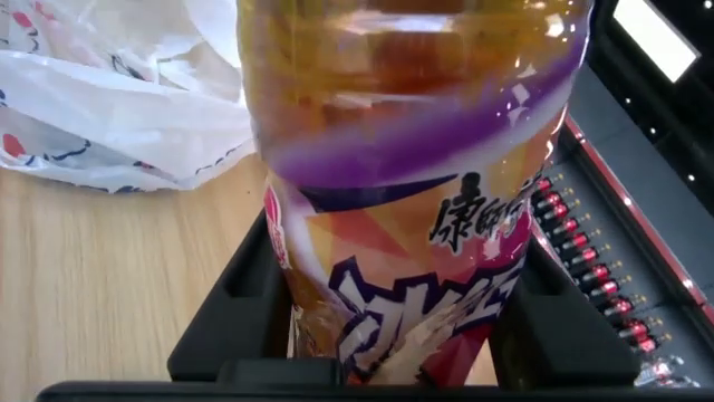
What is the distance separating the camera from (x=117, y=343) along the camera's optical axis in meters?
0.17

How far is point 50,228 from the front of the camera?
17.2cm

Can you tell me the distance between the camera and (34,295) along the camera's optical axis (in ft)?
0.50

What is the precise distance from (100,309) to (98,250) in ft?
0.10

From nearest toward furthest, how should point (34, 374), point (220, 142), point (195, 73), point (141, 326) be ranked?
point (34, 374)
point (141, 326)
point (220, 142)
point (195, 73)

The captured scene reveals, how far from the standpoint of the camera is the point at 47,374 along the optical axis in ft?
0.47

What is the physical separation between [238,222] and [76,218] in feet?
0.41

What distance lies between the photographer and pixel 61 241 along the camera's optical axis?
0.17 meters

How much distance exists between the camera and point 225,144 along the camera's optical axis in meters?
0.25

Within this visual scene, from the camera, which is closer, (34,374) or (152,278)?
(34,374)

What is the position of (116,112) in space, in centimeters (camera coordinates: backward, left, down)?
(-17.4, 11.5, -4.3)

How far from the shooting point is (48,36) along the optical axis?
228 millimetres

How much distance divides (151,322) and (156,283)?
2.3 centimetres

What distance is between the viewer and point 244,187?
34.3cm

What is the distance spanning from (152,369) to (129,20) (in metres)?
0.28

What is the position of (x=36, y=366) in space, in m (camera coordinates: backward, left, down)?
(-0.141, 0.125, 0.065)

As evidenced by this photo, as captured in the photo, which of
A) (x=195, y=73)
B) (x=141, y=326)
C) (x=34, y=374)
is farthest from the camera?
(x=195, y=73)

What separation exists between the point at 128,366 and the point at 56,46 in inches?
8.01

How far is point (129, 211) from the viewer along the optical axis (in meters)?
0.22

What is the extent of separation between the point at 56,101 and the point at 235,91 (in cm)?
19.9

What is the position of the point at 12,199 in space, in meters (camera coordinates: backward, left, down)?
(-0.165, 0.157, -0.001)

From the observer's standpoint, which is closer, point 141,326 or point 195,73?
point 141,326

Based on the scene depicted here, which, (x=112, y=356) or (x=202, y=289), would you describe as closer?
(x=112, y=356)
